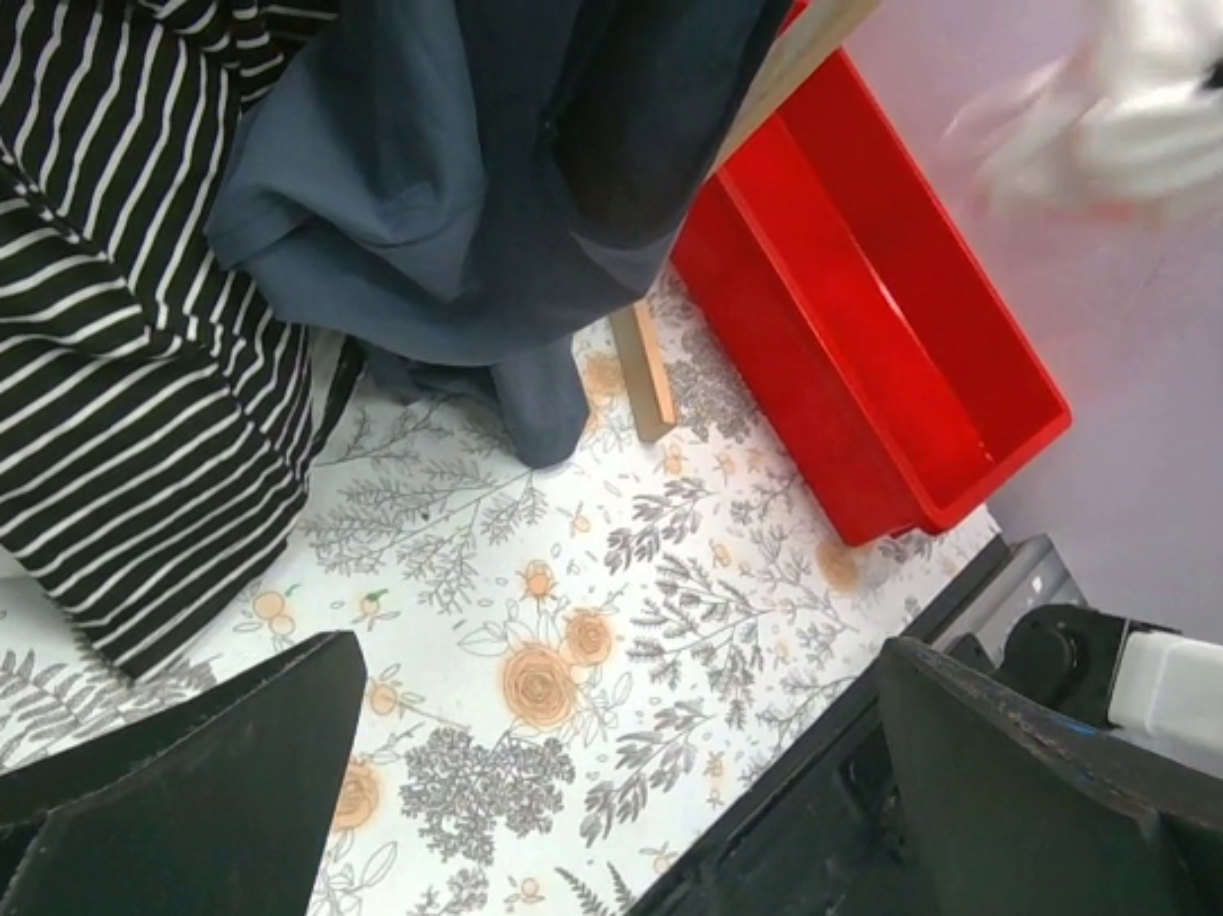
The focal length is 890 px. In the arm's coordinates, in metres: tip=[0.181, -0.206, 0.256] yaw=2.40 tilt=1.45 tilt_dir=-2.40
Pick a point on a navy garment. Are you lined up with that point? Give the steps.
Navy garment: at (465, 179)
Where the gripper would land if it went straight down: (225, 875)
Offset right in the image ≈ -0.010 m (measured in the arm's xy plane; from this camera angle, the point appears right of the landing spot)
Offset up in the image ≈ 0.212 m
Image right, in the arm's axes = (cos(yaw), sin(yaw)) = (cos(2.40), sin(2.40)) = (-0.737, 0.675)
Image up, in the arm's axes = (-sin(yaw), cos(yaw)) = (-0.675, -0.737)
Move = offset right × image right + offset up × image up = -0.010 × (-0.737, 0.675) + 0.212 × (-0.675, -0.737) = (-0.136, -0.163) m
Goal = tip + move = (0.181, -0.206) + (-0.136, -0.163) = (0.045, -0.369) m
Length of the move = √((-0.136)² + (-0.163)²) = 0.212 m
Lined up (within 0.02 m)? 0.212 ≥ 0.02, so no
